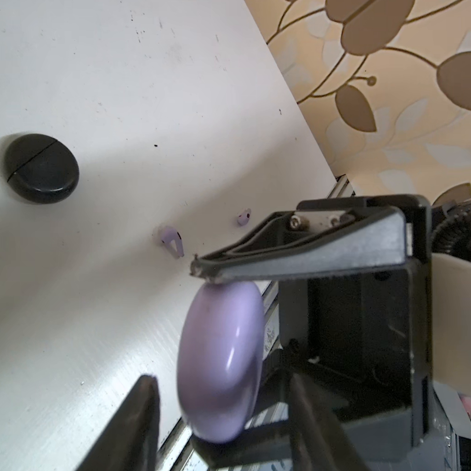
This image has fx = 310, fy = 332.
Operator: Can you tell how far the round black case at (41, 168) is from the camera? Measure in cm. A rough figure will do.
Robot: 22
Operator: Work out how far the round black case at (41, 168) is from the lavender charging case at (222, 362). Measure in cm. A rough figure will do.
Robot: 20
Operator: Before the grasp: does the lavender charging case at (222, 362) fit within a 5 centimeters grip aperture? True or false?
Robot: True.
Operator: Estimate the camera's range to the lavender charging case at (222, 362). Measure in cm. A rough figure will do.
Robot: 9
